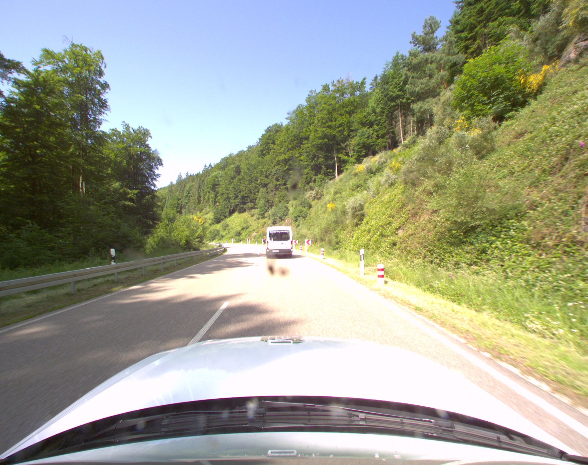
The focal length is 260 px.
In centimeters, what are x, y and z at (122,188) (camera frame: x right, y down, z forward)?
(-3870, -962, 5637)

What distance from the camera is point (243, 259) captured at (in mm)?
19750

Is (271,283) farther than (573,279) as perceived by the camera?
Yes

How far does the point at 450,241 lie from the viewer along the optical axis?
980 centimetres

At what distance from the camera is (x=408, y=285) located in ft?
27.8

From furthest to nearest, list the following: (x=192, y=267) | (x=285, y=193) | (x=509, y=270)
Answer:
(x=285, y=193), (x=192, y=267), (x=509, y=270)

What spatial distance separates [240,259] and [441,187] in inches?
576

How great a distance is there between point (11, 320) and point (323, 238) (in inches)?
1111

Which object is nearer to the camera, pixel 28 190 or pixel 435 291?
pixel 435 291

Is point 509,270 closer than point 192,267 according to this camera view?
Yes

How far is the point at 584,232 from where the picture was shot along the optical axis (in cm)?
607

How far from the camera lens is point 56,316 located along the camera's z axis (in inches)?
207

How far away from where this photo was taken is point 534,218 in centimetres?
740

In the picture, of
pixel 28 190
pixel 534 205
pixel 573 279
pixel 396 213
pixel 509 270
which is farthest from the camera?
pixel 28 190

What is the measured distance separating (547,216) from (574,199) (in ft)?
1.94

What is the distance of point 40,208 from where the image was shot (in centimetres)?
2368

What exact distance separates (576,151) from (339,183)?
44.0m

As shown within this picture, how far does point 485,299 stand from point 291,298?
454 centimetres

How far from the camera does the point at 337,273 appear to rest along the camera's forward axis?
11.1 m

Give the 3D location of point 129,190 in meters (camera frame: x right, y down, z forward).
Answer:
(-38.38, -9.58, 58.28)

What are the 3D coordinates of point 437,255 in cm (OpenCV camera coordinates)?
(539, 87, 1023)

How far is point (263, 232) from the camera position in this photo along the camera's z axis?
234 ft

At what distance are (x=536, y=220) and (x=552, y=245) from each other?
2.89 feet
